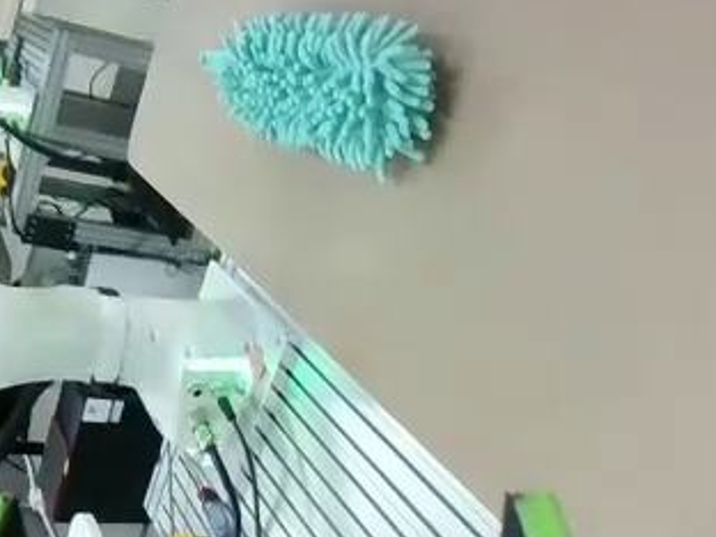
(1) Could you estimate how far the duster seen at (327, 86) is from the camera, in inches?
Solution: 23.8 in
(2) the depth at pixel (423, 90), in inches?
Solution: 21.9 in
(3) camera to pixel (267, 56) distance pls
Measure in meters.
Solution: 0.666 m
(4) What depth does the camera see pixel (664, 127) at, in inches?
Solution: 16.4 in
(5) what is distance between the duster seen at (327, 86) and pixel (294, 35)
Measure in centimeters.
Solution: 7.0 cm
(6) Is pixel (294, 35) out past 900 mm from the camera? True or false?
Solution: False
